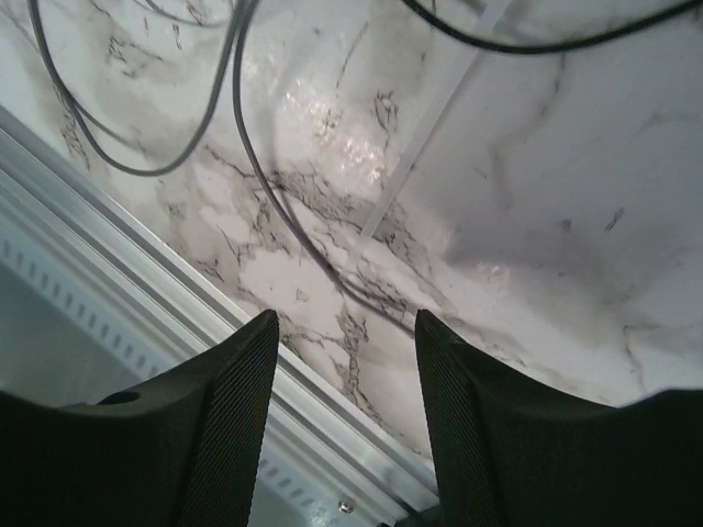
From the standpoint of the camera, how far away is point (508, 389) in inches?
3.13

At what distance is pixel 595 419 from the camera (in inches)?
1.66

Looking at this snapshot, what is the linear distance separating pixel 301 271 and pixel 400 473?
0.440 ft

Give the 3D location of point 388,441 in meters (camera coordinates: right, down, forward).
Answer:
(0.019, 0.096, 0.234)

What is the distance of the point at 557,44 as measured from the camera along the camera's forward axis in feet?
0.404

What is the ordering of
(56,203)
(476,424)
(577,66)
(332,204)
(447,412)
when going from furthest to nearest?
1. (56,203)
2. (332,204)
3. (577,66)
4. (447,412)
5. (476,424)

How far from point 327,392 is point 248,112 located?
0.480 feet

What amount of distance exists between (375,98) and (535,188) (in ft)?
0.206

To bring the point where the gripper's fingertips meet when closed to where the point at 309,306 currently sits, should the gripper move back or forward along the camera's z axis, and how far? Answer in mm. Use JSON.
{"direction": "forward", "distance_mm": 57}

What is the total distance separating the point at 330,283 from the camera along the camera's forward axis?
195 mm

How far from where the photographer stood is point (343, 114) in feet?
0.514

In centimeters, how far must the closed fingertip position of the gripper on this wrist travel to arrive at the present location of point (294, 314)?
6.8

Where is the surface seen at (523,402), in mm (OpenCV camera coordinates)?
(28, 22, 70)

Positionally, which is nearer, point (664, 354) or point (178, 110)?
point (664, 354)

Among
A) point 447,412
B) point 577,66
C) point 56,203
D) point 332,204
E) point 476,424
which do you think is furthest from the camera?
point 56,203

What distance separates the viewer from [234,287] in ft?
0.720

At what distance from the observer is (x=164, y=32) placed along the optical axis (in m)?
0.168

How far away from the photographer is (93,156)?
21.5cm

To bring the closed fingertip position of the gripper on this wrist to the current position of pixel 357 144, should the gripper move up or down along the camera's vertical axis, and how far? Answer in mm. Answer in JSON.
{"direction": "up", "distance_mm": 63}

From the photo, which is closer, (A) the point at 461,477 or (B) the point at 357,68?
(A) the point at 461,477

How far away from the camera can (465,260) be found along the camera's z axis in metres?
0.166

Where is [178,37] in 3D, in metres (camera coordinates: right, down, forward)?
(-0.068, -0.089, 0.167)

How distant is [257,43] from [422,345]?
12.2 centimetres

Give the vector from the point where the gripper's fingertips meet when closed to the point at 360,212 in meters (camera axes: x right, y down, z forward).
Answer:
(0.008, -0.039, 0.024)

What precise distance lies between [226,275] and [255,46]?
4.26 inches

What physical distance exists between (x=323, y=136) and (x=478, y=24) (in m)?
0.065

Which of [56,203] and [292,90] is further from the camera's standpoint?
[56,203]
